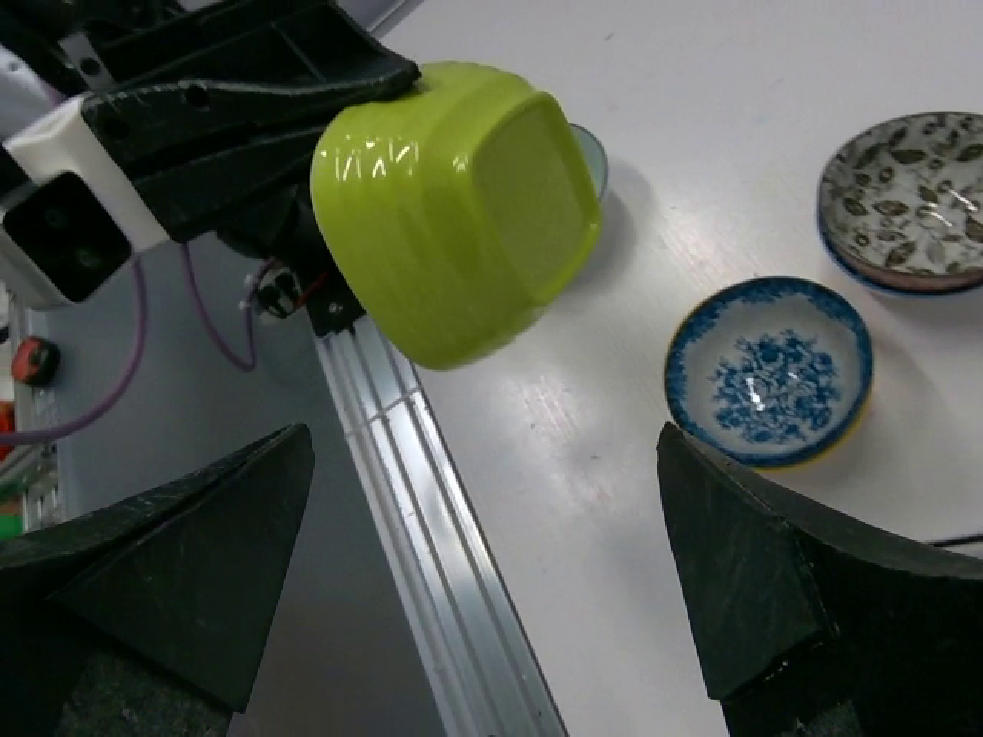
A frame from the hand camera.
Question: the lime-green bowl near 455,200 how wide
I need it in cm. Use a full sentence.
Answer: The lime-green bowl near 455,200 is roughly 9.3 cm across.

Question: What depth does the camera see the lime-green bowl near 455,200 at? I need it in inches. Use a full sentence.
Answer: The camera sees the lime-green bowl near 455,200 at a depth of 6.8 in.

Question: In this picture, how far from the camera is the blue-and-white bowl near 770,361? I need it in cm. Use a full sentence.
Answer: The blue-and-white bowl near 770,361 has a depth from the camera of 39.9 cm.

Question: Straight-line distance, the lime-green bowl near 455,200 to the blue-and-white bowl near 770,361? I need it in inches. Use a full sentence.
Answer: The 3D distance between the lime-green bowl near 455,200 and the blue-and-white bowl near 770,361 comes to 11.8 in.

